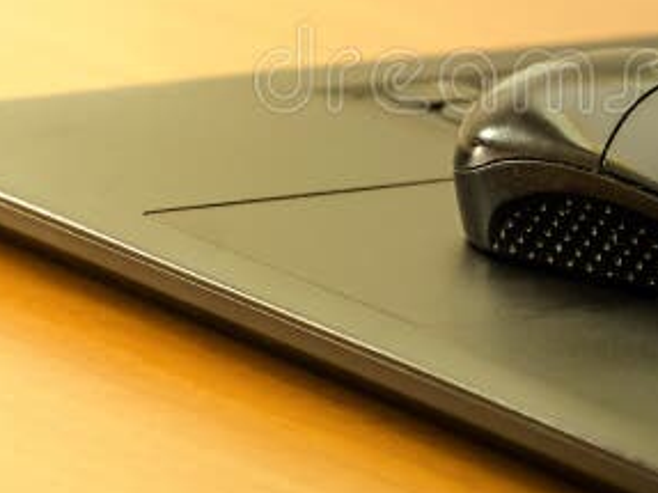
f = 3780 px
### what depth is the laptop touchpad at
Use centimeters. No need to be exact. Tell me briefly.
The z-distance from the camera to the laptop touchpad is 73 cm.

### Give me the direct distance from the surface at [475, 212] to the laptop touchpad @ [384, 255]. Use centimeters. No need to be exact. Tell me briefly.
The distance of the surface at [475, 212] from the laptop touchpad @ [384, 255] is about 2 cm.

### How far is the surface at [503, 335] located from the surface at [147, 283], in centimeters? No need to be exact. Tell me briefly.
The estimated distance from the surface at [147, 283] to the surface at [503, 335] is 9 cm.

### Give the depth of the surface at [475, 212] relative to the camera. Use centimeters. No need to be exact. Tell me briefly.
The surface at [475, 212] sits 73 cm from the camera.

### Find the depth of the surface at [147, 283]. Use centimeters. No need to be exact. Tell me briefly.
From the lens, the surface at [147, 283] is about 73 cm away.

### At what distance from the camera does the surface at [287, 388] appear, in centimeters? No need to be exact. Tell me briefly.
From where the picture was taken, the surface at [287, 388] is about 70 cm away.

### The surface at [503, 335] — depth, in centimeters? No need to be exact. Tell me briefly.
The distance from the camera to the surface at [503, 335] is 68 cm.

